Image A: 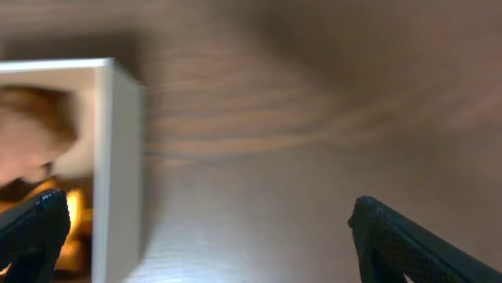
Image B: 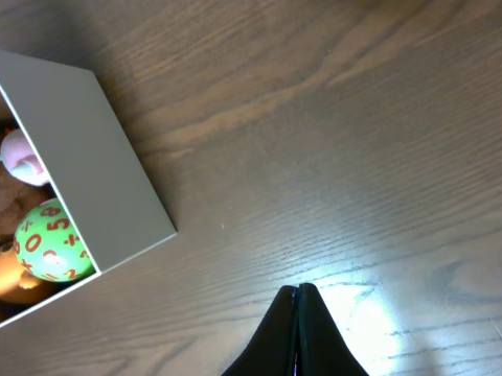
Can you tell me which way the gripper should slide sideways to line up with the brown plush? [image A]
left
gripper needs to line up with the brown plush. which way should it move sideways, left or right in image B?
left
